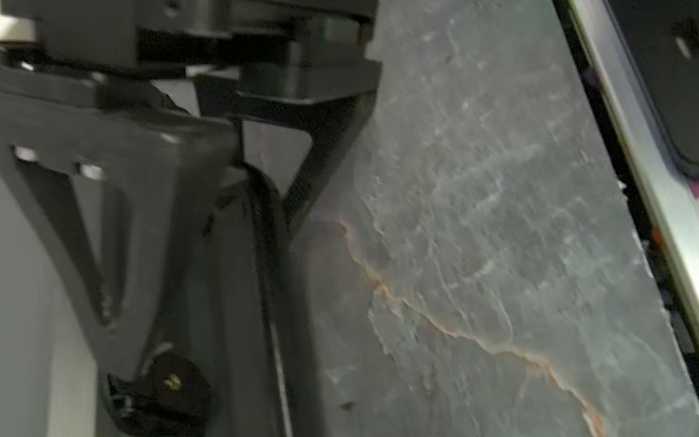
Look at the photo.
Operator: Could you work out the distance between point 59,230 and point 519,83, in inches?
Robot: approx. 7 in
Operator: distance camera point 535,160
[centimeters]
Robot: approx. 23 cm
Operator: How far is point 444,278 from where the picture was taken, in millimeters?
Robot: approx. 224 mm
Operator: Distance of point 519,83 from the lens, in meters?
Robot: approx. 0.24 m
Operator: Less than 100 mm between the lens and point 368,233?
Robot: no
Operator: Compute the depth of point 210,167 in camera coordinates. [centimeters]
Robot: approx. 11 cm
